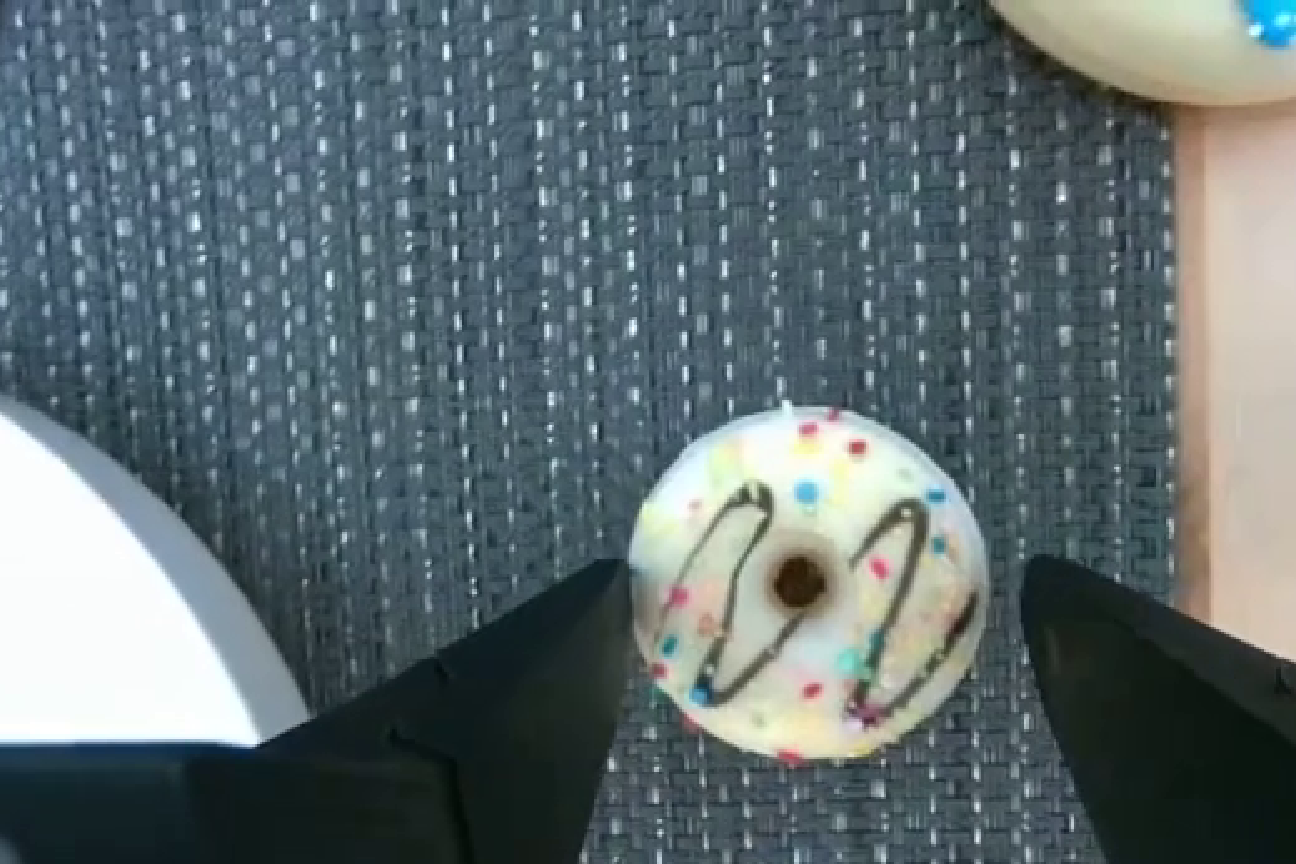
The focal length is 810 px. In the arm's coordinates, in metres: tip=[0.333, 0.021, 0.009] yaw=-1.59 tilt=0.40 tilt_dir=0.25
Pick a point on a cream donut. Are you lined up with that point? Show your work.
Cream donut: at (805, 580)
Going straight down, the gripper lands at: (835, 599)
Offset right in the image ~ -0.004 m
Offset up in the image ~ 0.004 m
Image right, in the arm's axes = (cos(yaw), sin(yaw)) = (cos(-1.59), sin(-1.59)) = (-0.019, -1.000)
Image up, in the arm's axes = (-sin(yaw), cos(yaw)) = (1.000, -0.019)
Move = offset right * image right + offset up * image up = -0.004 * (-0.019, -1.000) + 0.004 * (1.000, -0.019) = (0.004, 0.004) m
Target = tip + move = (0.333, 0.021) + (0.004, 0.004) = (0.337, 0.025) m
Length of the move = sqrt(0.004**2 + 0.004**2) = 0.006 m
Lined up (within 0.02 m)? 0.006 < 0.02, so yes
